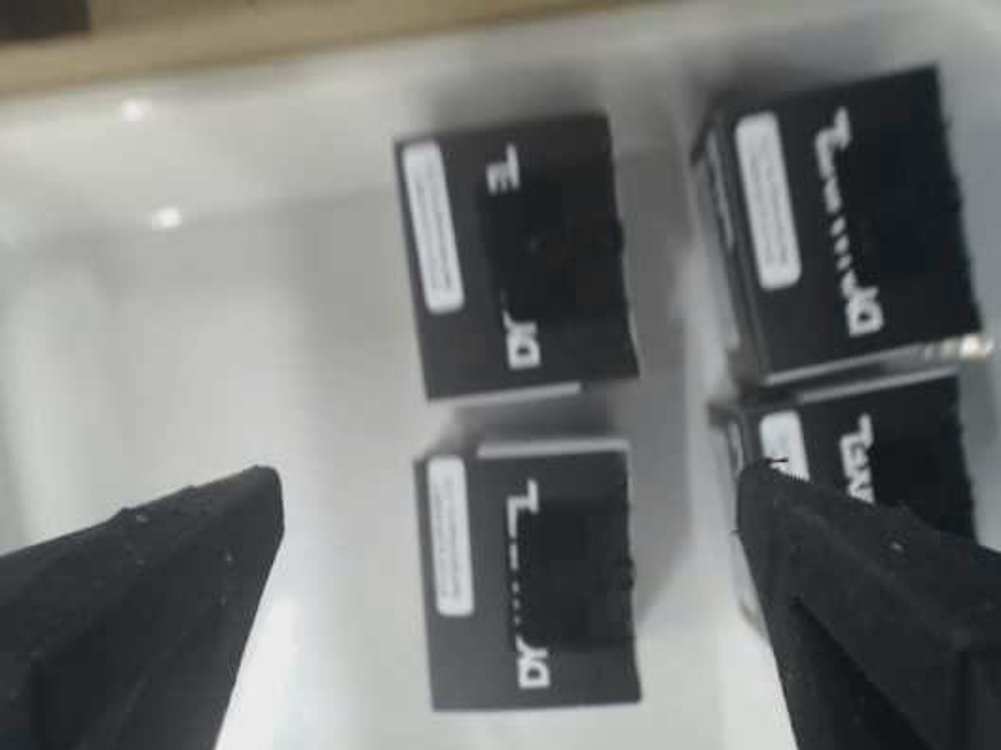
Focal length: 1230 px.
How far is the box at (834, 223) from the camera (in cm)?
26.0
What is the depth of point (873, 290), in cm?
26.3
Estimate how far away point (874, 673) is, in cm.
11.7
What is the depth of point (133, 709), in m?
0.12
